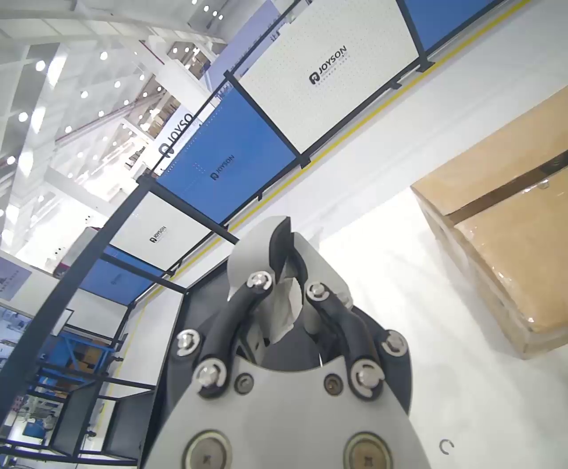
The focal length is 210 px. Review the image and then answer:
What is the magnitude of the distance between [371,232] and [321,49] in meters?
2.000

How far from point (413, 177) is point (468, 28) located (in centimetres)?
181.2

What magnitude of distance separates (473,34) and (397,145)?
1.380 meters

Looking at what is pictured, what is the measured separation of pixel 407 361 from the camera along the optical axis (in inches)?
2.56

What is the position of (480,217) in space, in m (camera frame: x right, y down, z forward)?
(0.196, -0.018, 0.210)

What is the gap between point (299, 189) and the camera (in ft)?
7.303

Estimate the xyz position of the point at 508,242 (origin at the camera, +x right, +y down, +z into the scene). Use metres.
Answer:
(0.207, 0.008, 0.188)

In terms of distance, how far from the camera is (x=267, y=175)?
2.546m

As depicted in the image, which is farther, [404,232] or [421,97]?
[421,97]

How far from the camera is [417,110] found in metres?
1.633

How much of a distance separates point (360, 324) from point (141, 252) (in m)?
3.732

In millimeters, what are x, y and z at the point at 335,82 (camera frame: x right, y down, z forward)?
(420, -1420, 1934)

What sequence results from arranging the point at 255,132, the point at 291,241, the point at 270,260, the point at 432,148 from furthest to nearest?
the point at 255,132 > the point at 432,148 > the point at 291,241 > the point at 270,260

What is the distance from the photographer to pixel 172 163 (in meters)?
2.364

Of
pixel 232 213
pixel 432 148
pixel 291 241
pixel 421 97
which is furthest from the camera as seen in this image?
pixel 232 213

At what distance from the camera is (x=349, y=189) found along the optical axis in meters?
1.665

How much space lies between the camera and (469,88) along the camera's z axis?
137.3cm

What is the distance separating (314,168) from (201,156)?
125.9 centimetres

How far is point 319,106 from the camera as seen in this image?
81.51 inches

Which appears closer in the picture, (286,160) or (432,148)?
(432,148)

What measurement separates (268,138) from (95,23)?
330.0 centimetres

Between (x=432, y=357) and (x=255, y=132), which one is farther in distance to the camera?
(x=255, y=132)

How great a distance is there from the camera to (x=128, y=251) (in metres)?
3.017
